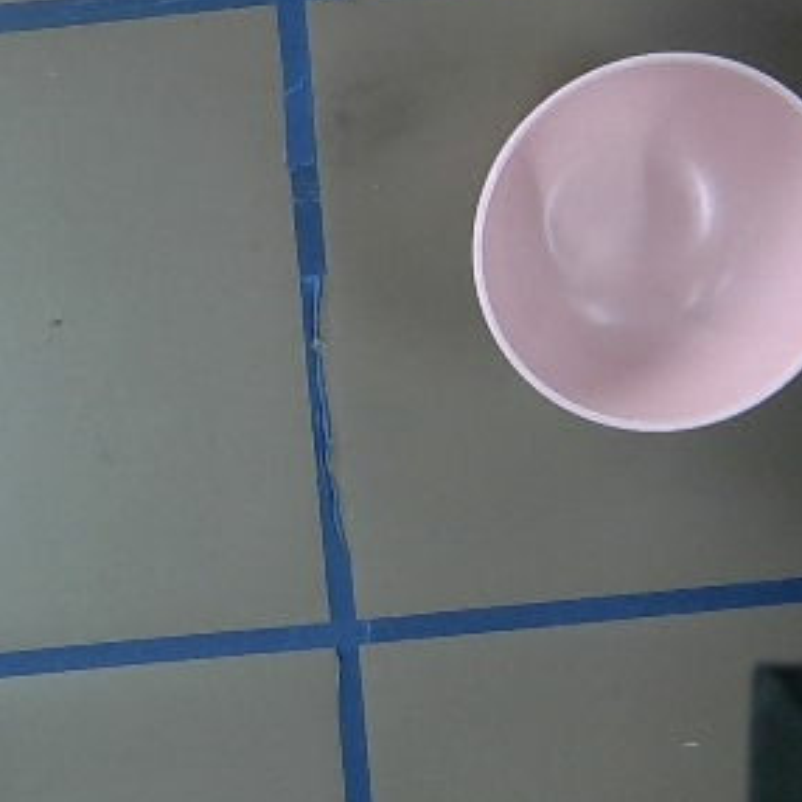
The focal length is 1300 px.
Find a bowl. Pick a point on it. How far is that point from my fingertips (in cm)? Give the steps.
Where the fingertips would meet: pixel (346, 702), depth ≈ 16.0 cm
Bowl: pixel (665, 217), depth ≈ 44.8 cm
Forward = object depth - fingertip depth = 44.8 - 16.0 = 28.8 cm
Right of the fingertips ≈ 13.2 cm
Down from the fingertips ≈ -6.4 cm
Total distance = sqrt(forward^2 + right^2 + down^2) = sqrt(28.8^2 + 13.2^2 + (-6.4)^2) = 32.3 cm
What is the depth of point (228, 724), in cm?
48.9
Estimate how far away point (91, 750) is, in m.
0.491
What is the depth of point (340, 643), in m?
0.482
